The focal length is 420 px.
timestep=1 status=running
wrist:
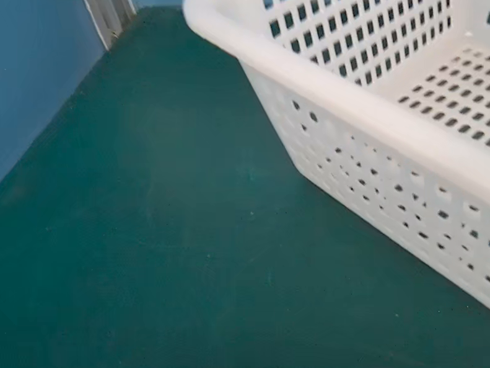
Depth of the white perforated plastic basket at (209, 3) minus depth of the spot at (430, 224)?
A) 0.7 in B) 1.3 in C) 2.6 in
B
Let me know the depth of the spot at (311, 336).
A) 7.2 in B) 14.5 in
A
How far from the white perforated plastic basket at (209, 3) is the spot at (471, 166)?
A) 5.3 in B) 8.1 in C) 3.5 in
A
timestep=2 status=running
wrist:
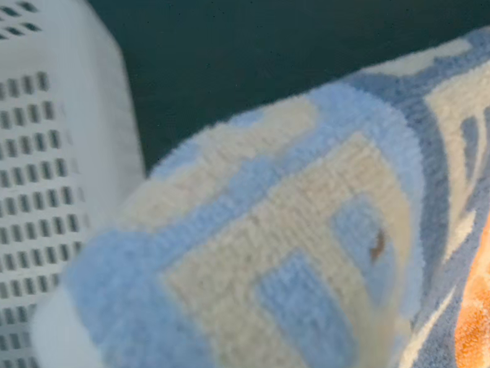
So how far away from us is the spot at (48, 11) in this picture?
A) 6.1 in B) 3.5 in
A
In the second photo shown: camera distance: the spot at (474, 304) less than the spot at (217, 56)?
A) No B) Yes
B
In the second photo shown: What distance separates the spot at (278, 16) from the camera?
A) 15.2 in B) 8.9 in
B
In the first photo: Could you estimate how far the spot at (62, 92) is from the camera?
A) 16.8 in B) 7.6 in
A
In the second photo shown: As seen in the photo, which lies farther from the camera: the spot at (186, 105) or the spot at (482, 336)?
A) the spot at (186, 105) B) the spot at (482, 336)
A
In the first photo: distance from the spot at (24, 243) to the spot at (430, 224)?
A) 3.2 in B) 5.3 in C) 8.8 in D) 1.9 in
C
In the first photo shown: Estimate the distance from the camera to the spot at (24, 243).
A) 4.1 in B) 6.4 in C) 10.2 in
C
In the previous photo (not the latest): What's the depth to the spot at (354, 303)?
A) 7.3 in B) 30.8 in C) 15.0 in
A
